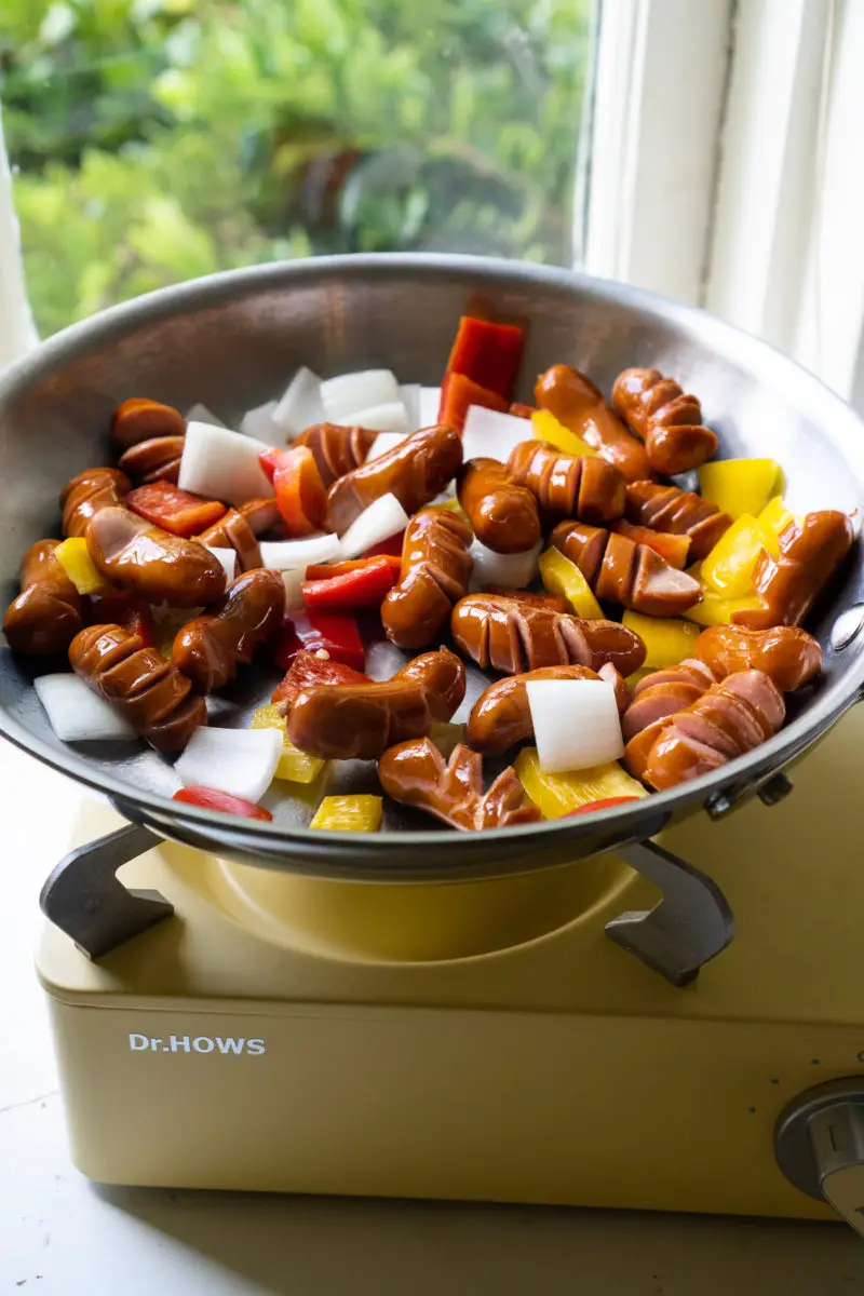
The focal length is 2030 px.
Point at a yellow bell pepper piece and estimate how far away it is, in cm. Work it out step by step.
Position in the image: (571, 784)
Edge pixels: (520, 780), (647, 792)
Apparent span = sqrt((647 - 520)^2 + (792 - 780)^2) = 128 px
Physical span: about 3.6 cm
Distance = focal length * physical span / apparent span = 2030 * 3.6 / 128 = 57.1 cm
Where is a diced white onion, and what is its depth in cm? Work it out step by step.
Position in the image: (231, 760)
Edge pixels: (174, 766), (279, 757)
Apparent span = sqrt((279 - 174)^2 + (766 - 757)^2) = 105 px
Physical span: about 3.0 cm
Distance = focal length * physical span / apparent span = 2030 * 3.0 / 105 = 58.0 cm
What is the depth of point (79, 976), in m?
0.567
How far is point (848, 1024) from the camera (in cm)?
55.7
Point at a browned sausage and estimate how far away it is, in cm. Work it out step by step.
Position in the image: (540, 637)
Edge pixels: (449, 624), (644, 653)
Apparent span = sqrt((644 - 449)^2 + (653 - 624)^2) = 197 px
Physical span: about 5.9 cm
Distance = focal length * physical span / apparent span = 2030 * 5.9 / 197 = 60.8 cm
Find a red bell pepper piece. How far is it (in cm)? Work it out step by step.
Position in the image: (221, 802)
Edge pixels: (175, 792), (272, 817)
Apparent span = sqrt((272 - 175)^2 + (817 - 792)^2) = 100 px
Physical span: about 2.8 cm
Distance = focal length * physical span / apparent span = 2030 * 2.8 / 100 = 56.8 cm
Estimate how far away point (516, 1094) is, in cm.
57.5
